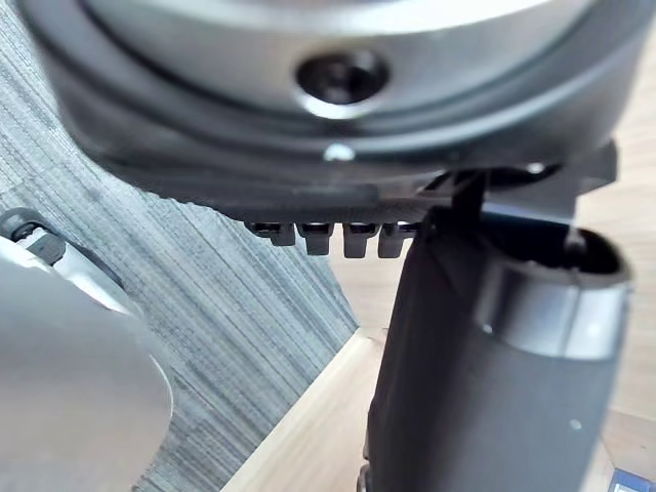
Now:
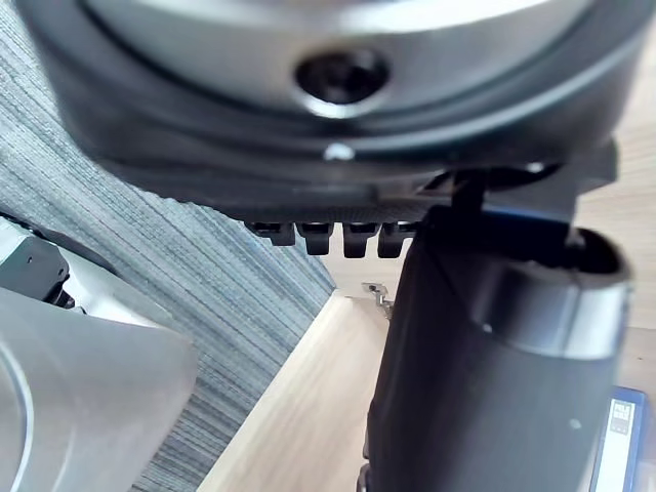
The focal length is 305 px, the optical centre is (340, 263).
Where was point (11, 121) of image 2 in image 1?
hidden
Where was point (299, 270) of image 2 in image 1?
[327, 306]
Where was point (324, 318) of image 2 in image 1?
[344, 356]
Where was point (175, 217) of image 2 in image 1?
[225, 252]
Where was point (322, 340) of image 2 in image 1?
[340, 377]
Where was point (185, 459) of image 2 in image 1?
[204, 471]
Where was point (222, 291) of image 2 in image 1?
[256, 320]
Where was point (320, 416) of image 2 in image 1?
[330, 451]
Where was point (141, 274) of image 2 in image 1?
[191, 298]
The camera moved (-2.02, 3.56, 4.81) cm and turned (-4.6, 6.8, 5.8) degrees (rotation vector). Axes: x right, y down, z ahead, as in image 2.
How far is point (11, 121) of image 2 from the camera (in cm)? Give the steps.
In image 1: hidden, so can't triangulate
Depth by eye ≈ 40.1 cm
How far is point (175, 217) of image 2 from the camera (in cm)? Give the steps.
In image 1: (225, 252)
Lens distortion: small
Without the rotation = (225, 252) rotated by (4.6, -6.8, -5.8) degrees = (179, 240)
Parallax in y = 240 − 217 = 23 px
Pixels from centre = 240 − 263 = -23 px
Depth = (focal length × move down − pixels from centre × move ahead) ÷ parallax = (305 × 3.56 − (-23) × 4.81) ÷ 23 = (1085.8 − (-110.63)) ÷ 23 = 1196.43 ÷ 23 = 52.0 cm
